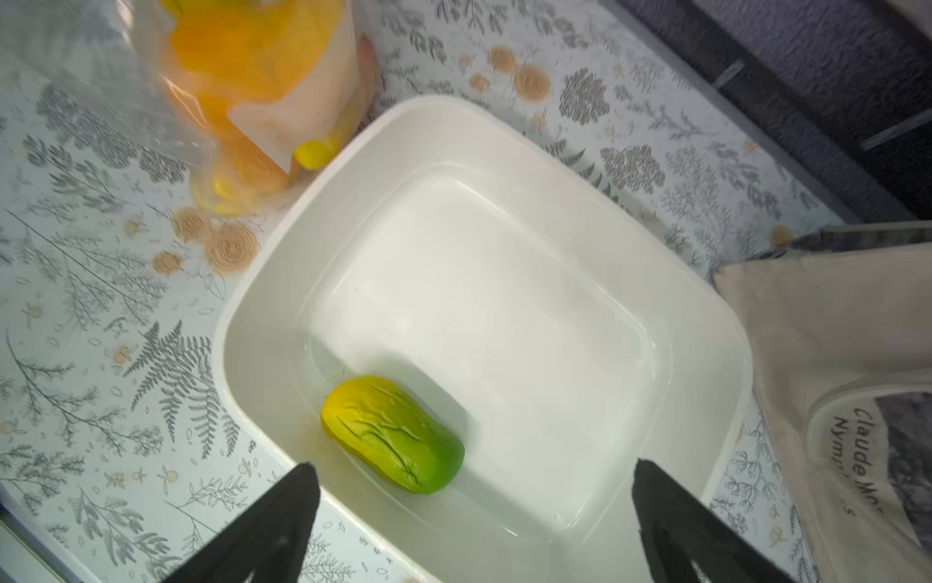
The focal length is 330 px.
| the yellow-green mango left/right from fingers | 61 millimeters left |
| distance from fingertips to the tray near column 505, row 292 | 240 millimeters |
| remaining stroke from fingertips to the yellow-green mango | 120 millimeters |
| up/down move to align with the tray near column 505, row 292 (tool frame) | 56 millimeters down |
